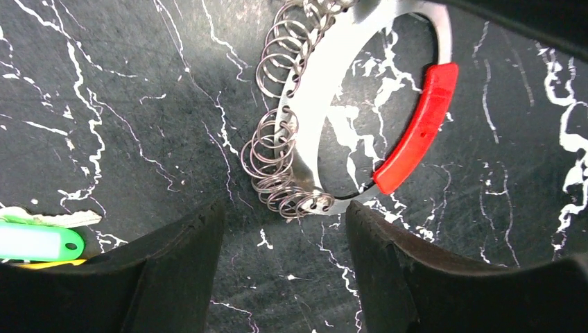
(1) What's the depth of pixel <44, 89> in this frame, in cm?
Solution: Pixel <44, 89> sits about 13.8 cm away.
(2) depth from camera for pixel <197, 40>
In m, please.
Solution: It's 0.142 m away.
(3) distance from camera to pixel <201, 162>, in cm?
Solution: Its depth is about 16.2 cm.
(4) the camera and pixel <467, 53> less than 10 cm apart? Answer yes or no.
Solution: No.
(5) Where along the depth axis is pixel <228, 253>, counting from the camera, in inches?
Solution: Approximately 7.2 in.
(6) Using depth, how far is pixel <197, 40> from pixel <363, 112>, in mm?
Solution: The distance is about 94 mm.
